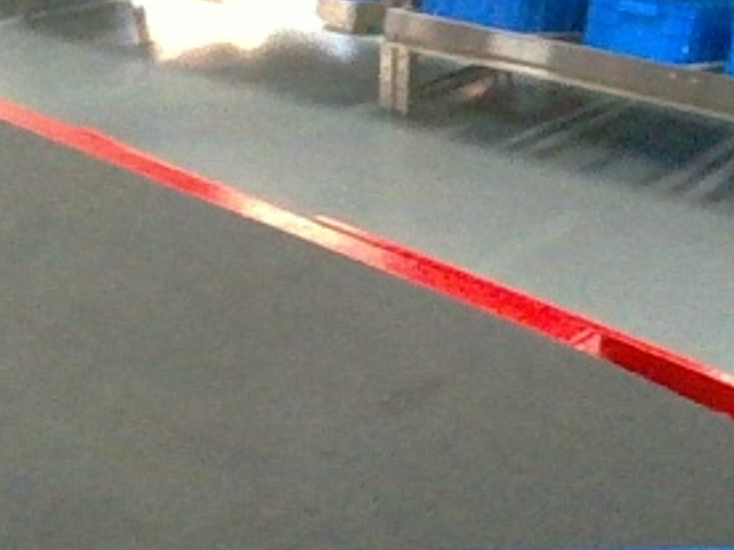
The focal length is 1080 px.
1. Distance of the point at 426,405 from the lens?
52.4 centimetres
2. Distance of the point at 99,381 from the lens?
54.1 centimetres
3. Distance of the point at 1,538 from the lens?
42.4 centimetres
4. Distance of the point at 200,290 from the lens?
63.7 centimetres
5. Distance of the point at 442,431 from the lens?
50.2 centimetres
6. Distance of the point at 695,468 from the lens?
48.3 centimetres
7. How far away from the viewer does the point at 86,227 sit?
72.4 centimetres
